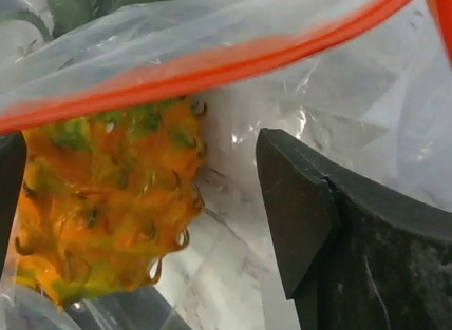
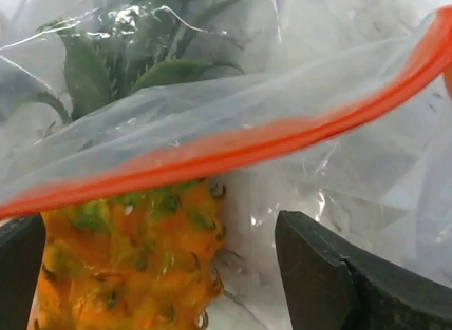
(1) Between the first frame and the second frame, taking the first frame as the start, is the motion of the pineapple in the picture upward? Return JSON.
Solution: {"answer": "no"}
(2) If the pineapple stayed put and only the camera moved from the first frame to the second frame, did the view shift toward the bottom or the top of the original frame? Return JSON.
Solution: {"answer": "the top"}
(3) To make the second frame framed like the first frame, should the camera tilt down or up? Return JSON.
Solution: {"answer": "down"}
